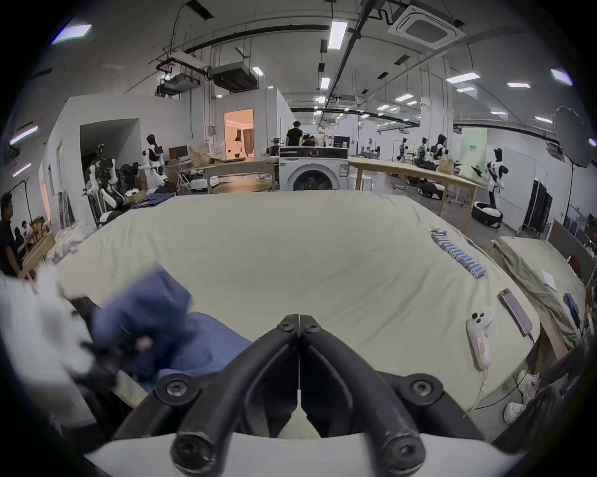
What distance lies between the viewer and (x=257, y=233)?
0.563 meters

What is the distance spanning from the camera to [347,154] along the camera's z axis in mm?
1324

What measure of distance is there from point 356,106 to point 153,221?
845.4 centimetres

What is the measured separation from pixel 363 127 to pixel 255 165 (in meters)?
6.919

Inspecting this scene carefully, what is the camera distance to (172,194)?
3.589 ft

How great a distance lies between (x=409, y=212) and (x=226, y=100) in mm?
6848

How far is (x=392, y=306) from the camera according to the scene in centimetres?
29.7

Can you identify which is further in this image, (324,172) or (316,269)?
(324,172)

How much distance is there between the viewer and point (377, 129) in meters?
6.125

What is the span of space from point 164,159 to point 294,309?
229.42 inches

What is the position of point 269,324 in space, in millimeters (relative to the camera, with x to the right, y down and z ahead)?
(-49, 145, 273)

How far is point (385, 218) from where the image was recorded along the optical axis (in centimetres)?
67.5

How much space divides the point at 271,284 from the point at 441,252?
53.0 centimetres

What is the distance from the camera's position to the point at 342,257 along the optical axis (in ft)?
1.458

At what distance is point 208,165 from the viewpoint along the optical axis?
4.852ft

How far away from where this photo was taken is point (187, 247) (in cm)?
48.2

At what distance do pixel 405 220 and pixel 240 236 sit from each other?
66.2cm

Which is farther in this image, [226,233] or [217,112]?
[217,112]

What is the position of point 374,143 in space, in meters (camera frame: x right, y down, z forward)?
(3.196, -4.055, 6.336)

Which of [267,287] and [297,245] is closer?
[267,287]

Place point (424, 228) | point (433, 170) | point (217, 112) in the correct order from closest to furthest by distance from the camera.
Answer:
1. point (424, 228)
2. point (433, 170)
3. point (217, 112)

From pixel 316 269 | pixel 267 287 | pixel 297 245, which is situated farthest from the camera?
pixel 297 245

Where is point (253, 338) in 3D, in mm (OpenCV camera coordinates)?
(-72, 160, 248)
